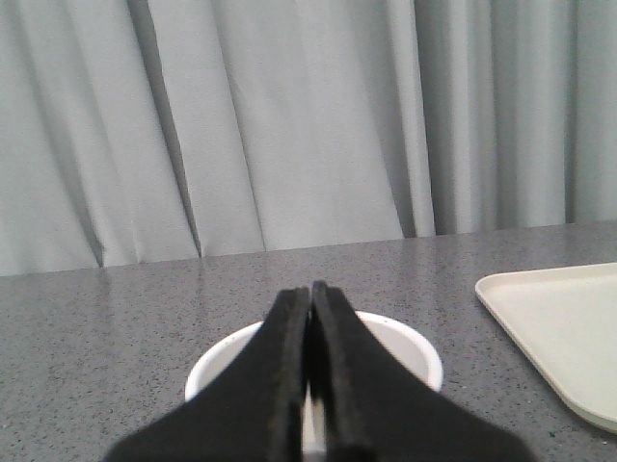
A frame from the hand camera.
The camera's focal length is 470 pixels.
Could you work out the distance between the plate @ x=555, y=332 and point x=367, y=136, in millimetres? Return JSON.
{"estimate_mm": 339}
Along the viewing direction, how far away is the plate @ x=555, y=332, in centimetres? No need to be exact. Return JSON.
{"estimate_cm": 35}
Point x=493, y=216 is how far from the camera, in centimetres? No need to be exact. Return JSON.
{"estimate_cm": 67}
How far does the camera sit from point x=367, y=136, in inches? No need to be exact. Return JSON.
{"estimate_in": 24}
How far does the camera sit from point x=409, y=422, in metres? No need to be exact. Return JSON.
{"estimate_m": 0.06}
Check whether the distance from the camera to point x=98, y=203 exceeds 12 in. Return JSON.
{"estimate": true}
